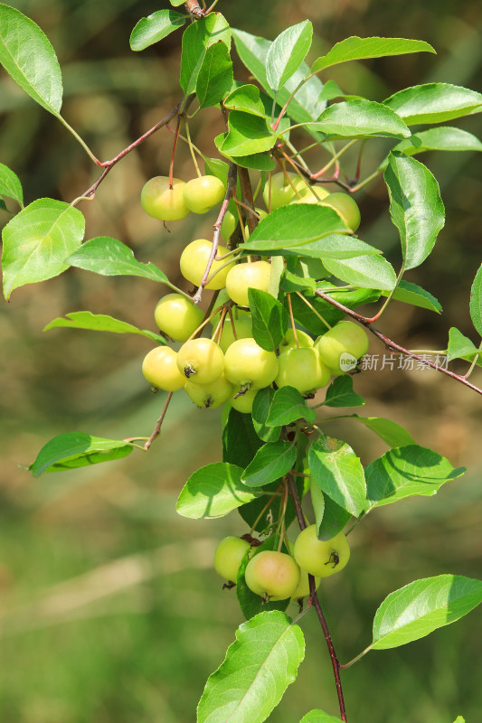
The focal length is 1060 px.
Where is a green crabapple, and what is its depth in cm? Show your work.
Location: (164, 199)
Edges: (145, 184), (186, 215)
Apparent size = √((186 - 145)² + (215 - 184)²) = 51 px
Real size ≈ 2.6 cm
Distance = focal length · real size / apparent size = 1060 · 2.6 / 51 = 54.0 cm
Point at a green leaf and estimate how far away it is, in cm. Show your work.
Location: (369, 50)
Edges: (315, 61), (430, 45)
Apparent size = √((430 - 315)² + (61 - 45)²) = 116 px
Real size ≈ 5.6 cm
Distance = focal length · real size / apparent size = 1060 · 5.6 / 116 = 51.2 cm
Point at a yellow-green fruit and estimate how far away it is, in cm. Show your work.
Location: (200, 262)
Edges: (184, 248), (225, 280)
Apparent size = √((225 - 184)² + (280 - 248)²) = 52 px
Real size ≈ 2.4 cm
Distance = focal length · real size / apparent size = 1060 · 2.4 / 52 = 48.9 cm
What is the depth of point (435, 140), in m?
0.550
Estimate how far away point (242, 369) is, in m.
0.472
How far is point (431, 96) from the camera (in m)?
0.534
